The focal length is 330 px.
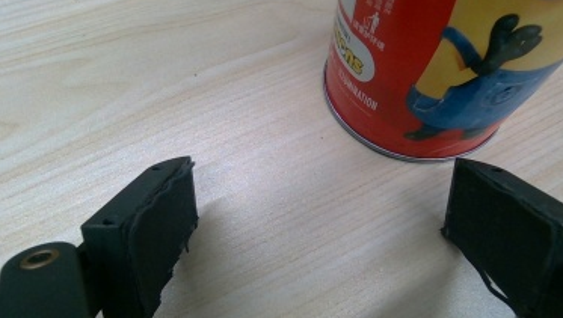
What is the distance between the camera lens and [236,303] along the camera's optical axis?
0.092 meters

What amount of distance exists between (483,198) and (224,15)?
12.8 centimetres

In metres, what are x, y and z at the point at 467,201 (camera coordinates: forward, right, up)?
(0.080, 0.047, -0.011)

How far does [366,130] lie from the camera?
0.108m

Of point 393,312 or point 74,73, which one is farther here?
point 74,73

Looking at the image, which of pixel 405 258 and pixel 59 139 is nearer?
pixel 405 258

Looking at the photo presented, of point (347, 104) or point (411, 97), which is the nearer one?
point (411, 97)

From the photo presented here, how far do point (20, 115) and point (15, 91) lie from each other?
1.3cm

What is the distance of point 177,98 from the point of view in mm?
127

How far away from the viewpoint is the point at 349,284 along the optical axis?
9.3 centimetres

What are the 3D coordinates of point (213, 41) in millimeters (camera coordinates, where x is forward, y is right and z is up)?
(141, -29, 50)

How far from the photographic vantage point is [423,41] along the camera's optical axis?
0.071 metres

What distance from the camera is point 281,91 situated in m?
0.127

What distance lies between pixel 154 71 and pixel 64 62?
38 millimetres

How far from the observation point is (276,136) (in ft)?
0.386

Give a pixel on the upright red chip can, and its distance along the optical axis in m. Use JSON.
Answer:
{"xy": [441, 64], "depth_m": 0.073}

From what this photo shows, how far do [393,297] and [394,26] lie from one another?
0.237 feet

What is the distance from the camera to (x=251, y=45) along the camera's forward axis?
5.49 inches
